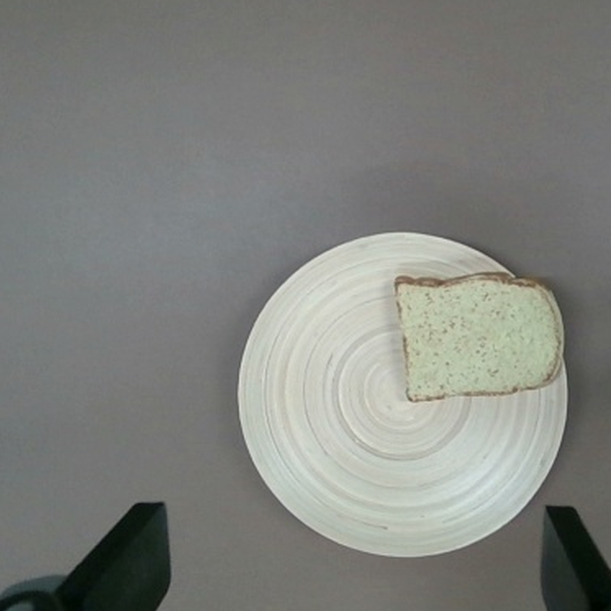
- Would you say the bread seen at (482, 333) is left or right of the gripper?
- Confirmed: right.
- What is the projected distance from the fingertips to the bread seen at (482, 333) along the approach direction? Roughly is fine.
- 40 cm ahead.
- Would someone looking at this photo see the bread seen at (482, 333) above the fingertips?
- Yes.
